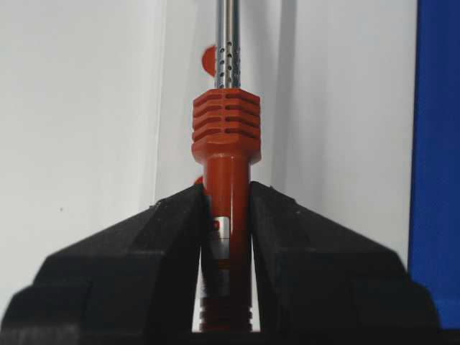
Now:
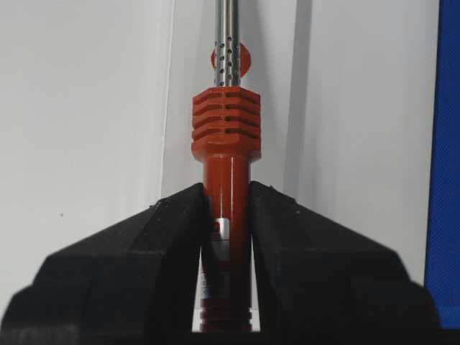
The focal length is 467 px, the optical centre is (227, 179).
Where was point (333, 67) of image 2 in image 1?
[319, 71]
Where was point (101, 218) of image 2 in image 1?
[98, 216]
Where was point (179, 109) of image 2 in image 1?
[172, 110]
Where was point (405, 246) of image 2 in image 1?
[389, 241]
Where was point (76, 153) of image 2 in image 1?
[74, 153]
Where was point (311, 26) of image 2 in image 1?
[297, 33]
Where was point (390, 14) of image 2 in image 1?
[372, 21]
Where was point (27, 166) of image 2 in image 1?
[27, 165]
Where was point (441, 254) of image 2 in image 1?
[424, 248]
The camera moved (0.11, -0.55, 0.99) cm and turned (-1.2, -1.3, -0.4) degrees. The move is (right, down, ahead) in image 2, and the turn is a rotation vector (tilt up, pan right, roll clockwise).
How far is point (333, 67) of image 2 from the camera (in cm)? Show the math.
Same point in image 1: (319, 71)
Lens distortion: small
Without the rotation = (319, 71) rotated by (1.2, 1.3, 0.4) degrees = (331, 61)
Shift in y = 61 − 67 = -6 px, too small to triangulate
Estimated depth ≈ 23.3 cm
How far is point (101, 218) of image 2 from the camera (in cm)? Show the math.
Same point in image 1: (98, 216)
Lens distortion: small
Without the rotation = (98, 216) rotated by (1.2, 1.3, 0.4) degrees = (109, 205)
Shift in y = 205 − 218 = -13 px
Pixels from centre = 205 − 179 = 26 px
Depth = (focal length × move down − pixels from centre × move ahead) / shift = (467 × (-0.55) − 26 × 0.99) / (-13) = (-256.85 − 25.74) / (-13) = -282.59 / (-13) = 21.7 cm
